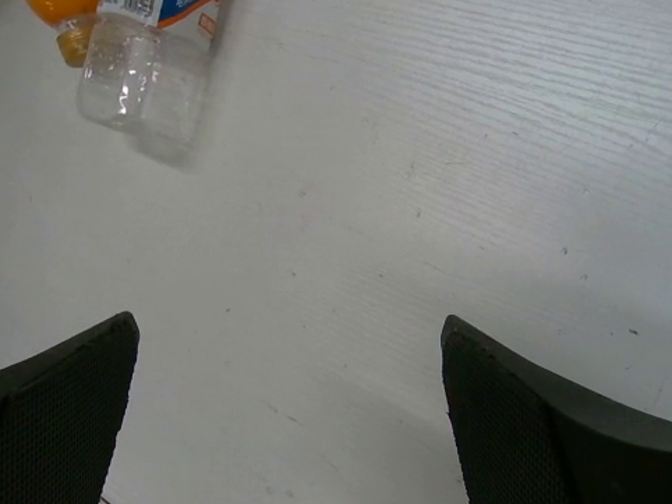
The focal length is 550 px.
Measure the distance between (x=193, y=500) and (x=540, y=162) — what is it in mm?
335

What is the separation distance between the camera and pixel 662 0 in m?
0.272

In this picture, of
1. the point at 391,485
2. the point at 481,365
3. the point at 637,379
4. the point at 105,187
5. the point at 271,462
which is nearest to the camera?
the point at 481,365

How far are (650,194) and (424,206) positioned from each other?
0.114 m

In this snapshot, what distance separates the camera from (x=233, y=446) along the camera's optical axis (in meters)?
0.383

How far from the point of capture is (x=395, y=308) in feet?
1.088

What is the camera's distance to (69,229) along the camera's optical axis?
44.6 centimetres

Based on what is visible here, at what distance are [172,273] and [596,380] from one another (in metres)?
0.286

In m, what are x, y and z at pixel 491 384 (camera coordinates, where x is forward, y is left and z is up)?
(0.107, -0.030, -0.026)

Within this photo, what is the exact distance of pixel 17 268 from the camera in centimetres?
47.4

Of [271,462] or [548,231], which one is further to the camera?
[271,462]

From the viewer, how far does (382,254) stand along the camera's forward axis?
1.094ft

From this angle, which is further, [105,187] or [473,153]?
[105,187]

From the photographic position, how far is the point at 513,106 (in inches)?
11.86

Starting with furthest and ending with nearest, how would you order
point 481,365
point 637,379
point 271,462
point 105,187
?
point 105,187, point 271,462, point 637,379, point 481,365

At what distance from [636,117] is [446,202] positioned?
4.02 inches

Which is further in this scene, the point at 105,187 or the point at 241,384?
the point at 105,187

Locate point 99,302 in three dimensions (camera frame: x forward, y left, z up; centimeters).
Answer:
(43.3, 19.2, -4.1)

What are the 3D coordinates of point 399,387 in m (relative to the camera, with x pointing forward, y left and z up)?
(0.331, -0.038, -0.083)

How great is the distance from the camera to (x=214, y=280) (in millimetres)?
386

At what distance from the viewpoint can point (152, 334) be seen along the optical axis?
0.410m

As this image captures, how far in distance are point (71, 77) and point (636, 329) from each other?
17.33 inches
